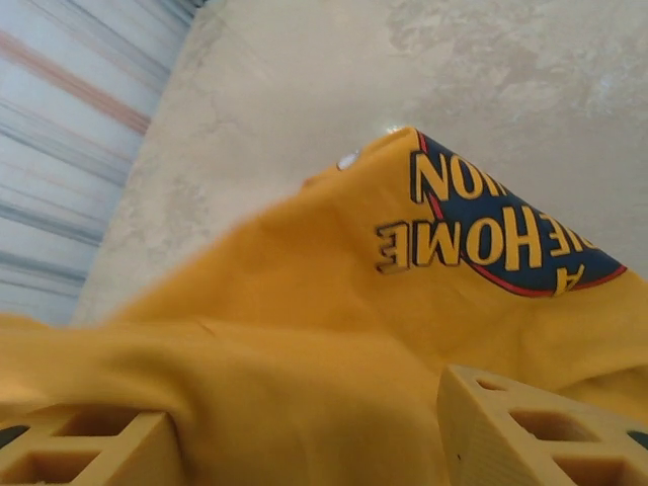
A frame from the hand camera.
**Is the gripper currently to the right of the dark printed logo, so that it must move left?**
No

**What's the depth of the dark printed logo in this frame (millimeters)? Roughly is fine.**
Approx. 192 millimetres

